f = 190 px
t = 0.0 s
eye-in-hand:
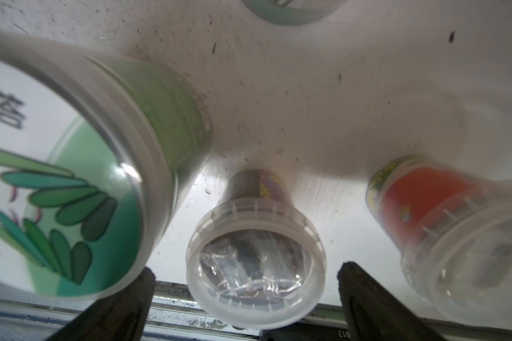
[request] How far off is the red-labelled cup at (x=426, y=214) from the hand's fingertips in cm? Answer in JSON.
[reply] {"value_cm": 9.5}
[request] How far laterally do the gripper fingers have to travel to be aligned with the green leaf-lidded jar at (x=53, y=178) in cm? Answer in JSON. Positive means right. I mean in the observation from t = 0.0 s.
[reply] {"right_cm": -5.0}
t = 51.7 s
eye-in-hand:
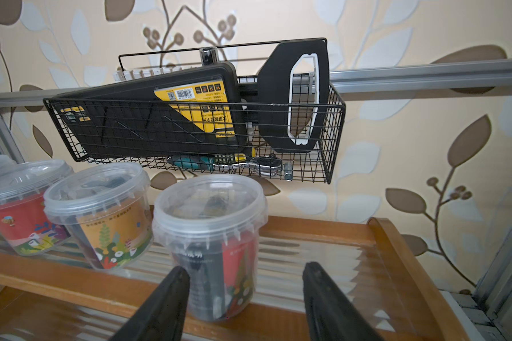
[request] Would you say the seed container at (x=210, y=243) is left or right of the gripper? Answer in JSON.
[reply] {"value": "left"}
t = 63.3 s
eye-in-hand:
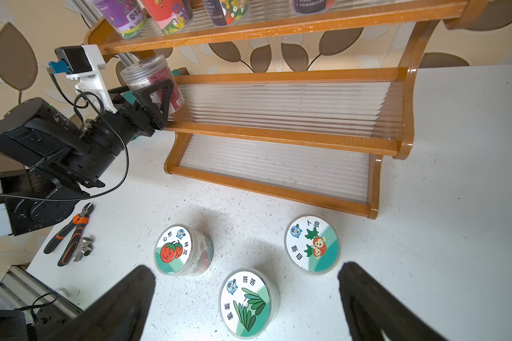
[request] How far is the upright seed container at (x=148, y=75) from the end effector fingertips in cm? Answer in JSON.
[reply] {"value_cm": 36.0}
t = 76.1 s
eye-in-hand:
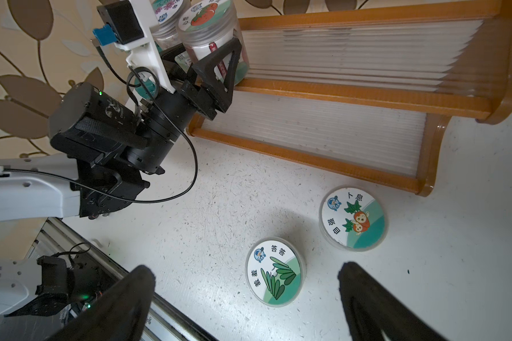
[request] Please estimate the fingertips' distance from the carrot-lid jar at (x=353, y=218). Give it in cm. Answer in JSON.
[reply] {"value_cm": 21.9}
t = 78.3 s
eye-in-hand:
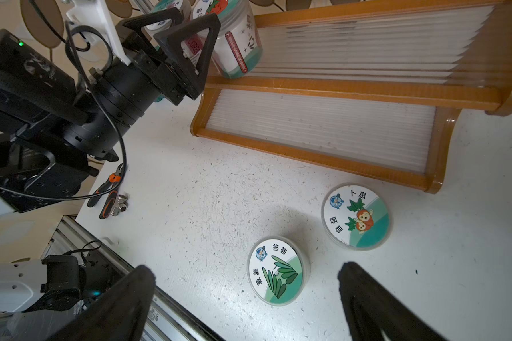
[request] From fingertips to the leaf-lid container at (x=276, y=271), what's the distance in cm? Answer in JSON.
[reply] {"value_cm": 19.5}
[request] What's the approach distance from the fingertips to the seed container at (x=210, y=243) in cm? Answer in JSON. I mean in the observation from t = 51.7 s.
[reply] {"value_cm": 0.8}
